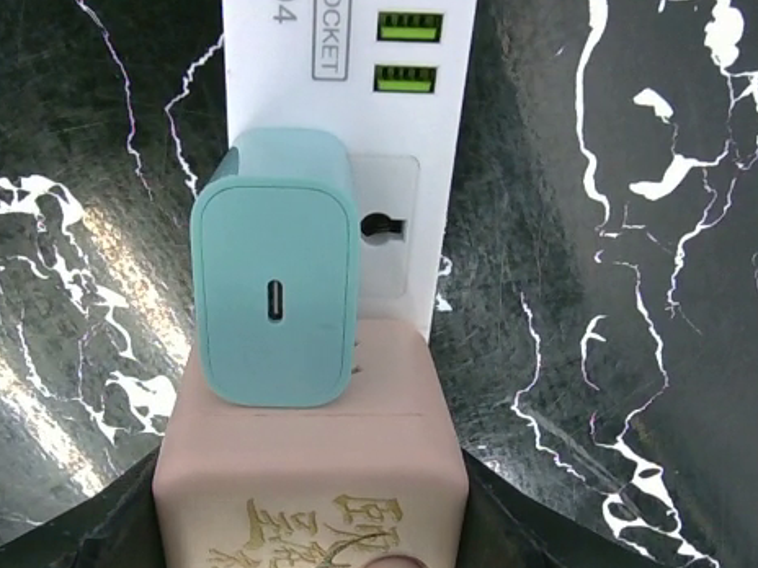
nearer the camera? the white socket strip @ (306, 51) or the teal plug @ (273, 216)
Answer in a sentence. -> Between the white socket strip @ (306, 51) and the teal plug @ (273, 216), the lens is nearest to the teal plug.
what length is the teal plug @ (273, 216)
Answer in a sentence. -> From one end to the other, the teal plug @ (273, 216) is roughly 0.054 m.
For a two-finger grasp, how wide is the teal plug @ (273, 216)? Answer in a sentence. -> The width across the teal plug @ (273, 216) works out to 0.028 m.
